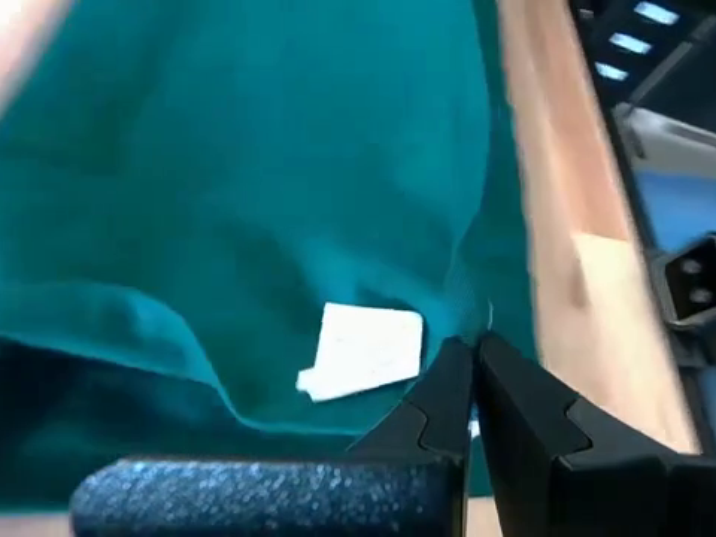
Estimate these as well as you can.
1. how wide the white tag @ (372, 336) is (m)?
0.044 m
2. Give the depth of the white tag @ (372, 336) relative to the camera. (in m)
0.214 m
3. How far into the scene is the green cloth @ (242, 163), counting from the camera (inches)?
9.1 in
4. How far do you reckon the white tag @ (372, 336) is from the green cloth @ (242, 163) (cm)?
10.5 cm
